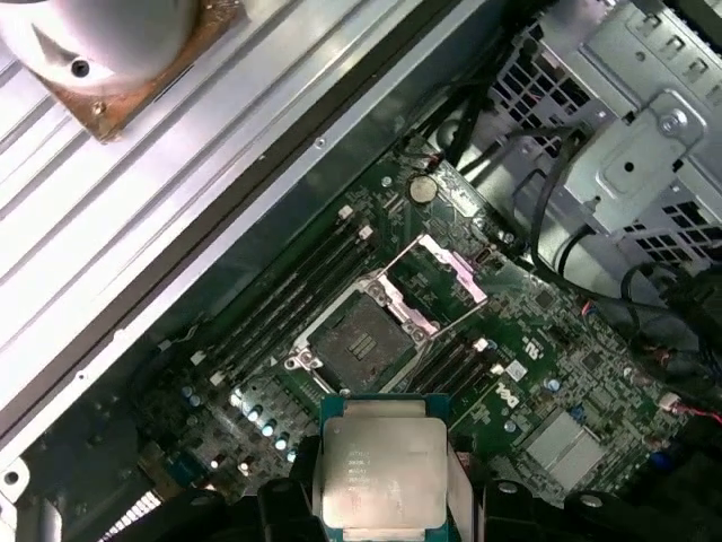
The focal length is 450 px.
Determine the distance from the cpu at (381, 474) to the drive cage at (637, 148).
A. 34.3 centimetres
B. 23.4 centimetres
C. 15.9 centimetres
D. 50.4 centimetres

B

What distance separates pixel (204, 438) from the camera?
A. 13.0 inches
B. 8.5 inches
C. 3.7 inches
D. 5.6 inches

A

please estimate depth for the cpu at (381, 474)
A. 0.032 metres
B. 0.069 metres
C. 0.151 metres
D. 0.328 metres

C

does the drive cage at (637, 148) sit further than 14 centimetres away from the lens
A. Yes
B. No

A

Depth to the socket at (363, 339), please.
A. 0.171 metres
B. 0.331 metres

B

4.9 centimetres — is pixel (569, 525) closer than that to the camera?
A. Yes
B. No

B

